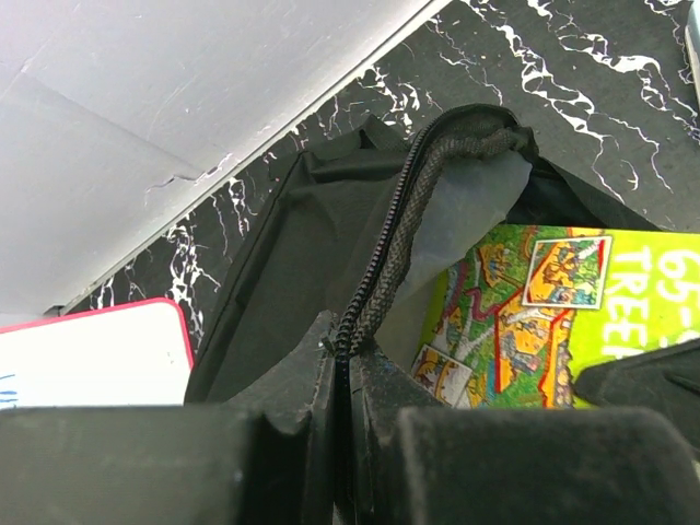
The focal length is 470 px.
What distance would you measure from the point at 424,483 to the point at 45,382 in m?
0.558

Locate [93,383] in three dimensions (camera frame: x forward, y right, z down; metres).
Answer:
(0.490, -0.268, 0.127)

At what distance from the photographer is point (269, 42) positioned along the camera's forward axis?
48.7 cm

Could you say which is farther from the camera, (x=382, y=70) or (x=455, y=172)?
(x=382, y=70)

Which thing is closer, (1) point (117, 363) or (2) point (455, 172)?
(2) point (455, 172)

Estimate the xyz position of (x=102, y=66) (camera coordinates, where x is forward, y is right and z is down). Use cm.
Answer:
(44.5, -23.4, -18.5)

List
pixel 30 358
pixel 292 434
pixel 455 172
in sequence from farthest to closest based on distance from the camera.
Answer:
1. pixel 30 358
2. pixel 455 172
3. pixel 292 434

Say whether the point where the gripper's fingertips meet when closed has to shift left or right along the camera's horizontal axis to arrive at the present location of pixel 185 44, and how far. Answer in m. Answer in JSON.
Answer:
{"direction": "left", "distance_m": 0.157}

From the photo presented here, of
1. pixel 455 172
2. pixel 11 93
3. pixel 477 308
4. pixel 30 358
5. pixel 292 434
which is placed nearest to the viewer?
pixel 292 434

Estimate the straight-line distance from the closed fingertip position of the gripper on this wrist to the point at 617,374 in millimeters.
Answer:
124

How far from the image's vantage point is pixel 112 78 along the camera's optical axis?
1.503ft

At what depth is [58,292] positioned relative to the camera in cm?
71.9

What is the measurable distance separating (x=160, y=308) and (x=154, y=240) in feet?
0.484

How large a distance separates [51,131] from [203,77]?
0.165m

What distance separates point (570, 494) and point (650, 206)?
409 mm

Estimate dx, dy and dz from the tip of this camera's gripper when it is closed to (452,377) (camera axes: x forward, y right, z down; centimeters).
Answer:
(10.0, 5.6, 4.2)

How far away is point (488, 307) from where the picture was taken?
0.819 ft

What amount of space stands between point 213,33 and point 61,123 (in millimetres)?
182

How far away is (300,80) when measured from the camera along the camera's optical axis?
541 millimetres

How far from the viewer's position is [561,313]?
224 millimetres

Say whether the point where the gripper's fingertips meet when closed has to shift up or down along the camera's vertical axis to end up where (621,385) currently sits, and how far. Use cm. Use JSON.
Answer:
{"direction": "down", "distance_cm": 3.1}

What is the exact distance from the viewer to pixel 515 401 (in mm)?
224

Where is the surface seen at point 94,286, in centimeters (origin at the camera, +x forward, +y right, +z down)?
(70.3, -38.2, 3.5)

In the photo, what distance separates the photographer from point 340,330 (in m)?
0.114

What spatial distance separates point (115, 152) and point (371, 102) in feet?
0.967

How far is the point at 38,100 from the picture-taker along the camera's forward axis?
1.471 feet

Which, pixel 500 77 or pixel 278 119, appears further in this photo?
pixel 278 119
